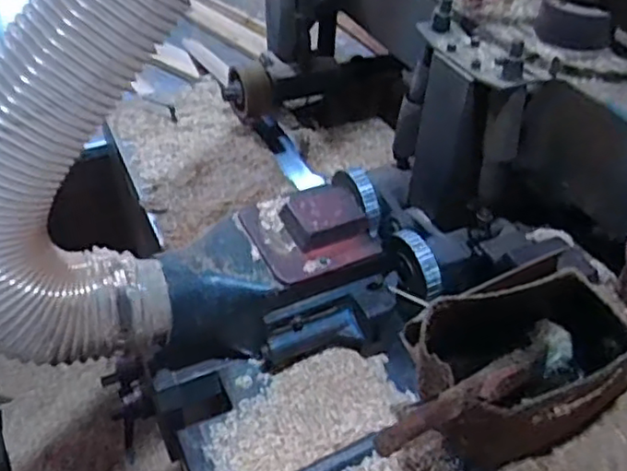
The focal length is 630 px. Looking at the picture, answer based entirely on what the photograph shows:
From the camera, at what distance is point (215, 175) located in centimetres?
110.6

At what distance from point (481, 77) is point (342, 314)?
1.124ft

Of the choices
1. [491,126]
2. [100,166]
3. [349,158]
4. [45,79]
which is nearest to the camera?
[45,79]

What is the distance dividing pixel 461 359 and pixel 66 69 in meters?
0.481

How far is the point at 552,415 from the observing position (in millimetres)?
512

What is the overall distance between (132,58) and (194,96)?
67.1 centimetres

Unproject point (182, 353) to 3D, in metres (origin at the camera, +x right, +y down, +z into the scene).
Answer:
(-0.170, 0.151, 0.827)

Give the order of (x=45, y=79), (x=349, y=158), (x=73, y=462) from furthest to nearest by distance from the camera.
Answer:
(x=73, y=462) → (x=349, y=158) → (x=45, y=79)

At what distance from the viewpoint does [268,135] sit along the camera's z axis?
3.938 ft

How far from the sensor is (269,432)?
76.2cm

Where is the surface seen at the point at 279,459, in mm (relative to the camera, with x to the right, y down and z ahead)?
(-38, 254, 737)

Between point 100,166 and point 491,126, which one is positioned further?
point 100,166

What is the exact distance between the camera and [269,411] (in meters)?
0.784

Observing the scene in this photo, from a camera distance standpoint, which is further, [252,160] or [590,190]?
[252,160]

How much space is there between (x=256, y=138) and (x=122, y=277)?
20.84 inches

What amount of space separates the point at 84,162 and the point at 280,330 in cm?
75.5

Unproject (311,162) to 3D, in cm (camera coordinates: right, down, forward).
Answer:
(-0.4, -13.4, 114.8)

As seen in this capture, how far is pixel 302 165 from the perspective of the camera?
3.781ft

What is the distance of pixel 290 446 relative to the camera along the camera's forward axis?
0.746 meters

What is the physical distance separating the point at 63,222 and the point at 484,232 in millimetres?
918

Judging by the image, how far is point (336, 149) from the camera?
3.784 ft

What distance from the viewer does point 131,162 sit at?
44.67 inches
